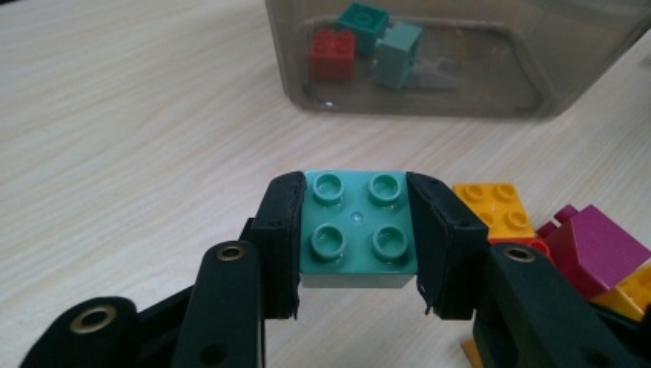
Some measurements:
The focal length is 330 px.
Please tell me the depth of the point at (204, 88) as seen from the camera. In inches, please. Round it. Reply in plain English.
From the viewpoint of this photo, the point at (204, 88) is 10 inches away.
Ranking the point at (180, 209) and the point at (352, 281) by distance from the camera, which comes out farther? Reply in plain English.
Given the point at (180, 209) and the point at (352, 281), the farther one from the lens is the point at (180, 209).
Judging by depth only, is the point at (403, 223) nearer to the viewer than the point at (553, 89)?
yes
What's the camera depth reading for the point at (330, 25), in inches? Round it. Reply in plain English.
The point at (330, 25) lies at roughly 7 inches from the camera.
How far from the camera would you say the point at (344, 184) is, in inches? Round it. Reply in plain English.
In this image, the depth of the point at (344, 184) is roughly 4 inches.
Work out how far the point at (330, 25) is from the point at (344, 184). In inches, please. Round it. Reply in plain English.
Taking depth into account, the point at (330, 25) and the point at (344, 184) are 4 inches apart.
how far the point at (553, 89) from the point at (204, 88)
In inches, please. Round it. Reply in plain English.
The 3D distance between the point at (553, 89) and the point at (204, 88) comes to 9 inches.
